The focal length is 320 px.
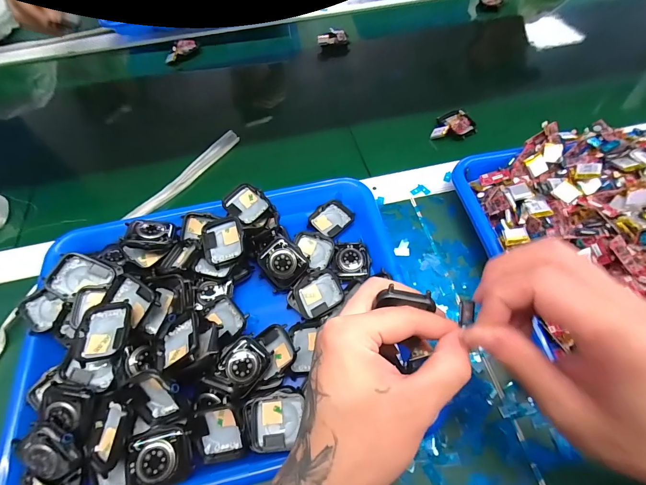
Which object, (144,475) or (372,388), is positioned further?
(144,475)

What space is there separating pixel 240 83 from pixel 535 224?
0.976 m

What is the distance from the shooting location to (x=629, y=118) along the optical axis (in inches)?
39.70

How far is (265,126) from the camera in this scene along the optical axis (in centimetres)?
156.4

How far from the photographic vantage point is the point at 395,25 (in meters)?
1.203

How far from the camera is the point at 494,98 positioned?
1.127 m

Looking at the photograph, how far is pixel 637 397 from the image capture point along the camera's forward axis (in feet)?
0.449

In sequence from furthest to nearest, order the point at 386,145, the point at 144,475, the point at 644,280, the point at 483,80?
the point at 386,145 → the point at 483,80 → the point at 644,280 → the point at 144,475

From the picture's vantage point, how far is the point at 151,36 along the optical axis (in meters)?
0.563

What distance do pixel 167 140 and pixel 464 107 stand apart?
1654 mm

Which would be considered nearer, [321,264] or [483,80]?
[321,264]

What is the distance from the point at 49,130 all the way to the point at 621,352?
7.221ft

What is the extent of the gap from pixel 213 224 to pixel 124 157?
6.491 ft

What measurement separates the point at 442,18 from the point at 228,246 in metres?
1.232

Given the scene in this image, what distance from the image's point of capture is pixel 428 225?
354 millimetres

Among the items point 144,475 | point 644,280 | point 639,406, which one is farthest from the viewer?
point 644,280

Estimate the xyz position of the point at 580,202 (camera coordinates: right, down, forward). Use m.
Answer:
(0.237, -0.037, 0.296)

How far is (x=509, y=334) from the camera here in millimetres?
168

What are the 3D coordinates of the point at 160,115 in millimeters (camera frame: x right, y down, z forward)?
(-943, -737, 1872)

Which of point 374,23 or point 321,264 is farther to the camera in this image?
point 374,23

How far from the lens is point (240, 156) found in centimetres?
149.8

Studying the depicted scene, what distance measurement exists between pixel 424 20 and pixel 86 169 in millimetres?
1857

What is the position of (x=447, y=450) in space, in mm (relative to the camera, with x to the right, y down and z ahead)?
(98, 164, 253)
